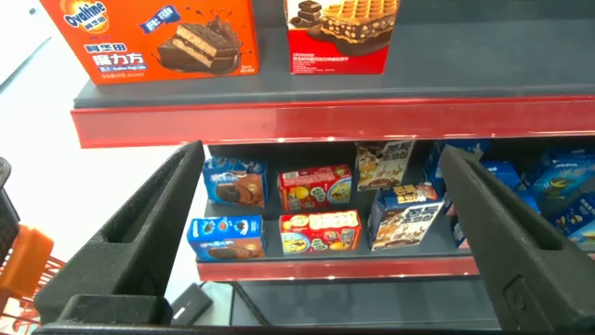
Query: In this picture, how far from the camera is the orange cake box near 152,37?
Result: 27.9 centimeters, roughly.
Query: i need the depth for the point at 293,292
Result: 96.1 centimeters.
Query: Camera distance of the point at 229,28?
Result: I'd say 27.5 centimeters.
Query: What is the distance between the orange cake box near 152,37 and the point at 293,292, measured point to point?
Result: Around 85.6 centimeters.
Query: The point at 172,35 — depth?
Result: It's 27.8 centimeters away.
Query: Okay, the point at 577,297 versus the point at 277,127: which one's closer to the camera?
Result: It's the point at 577,297.
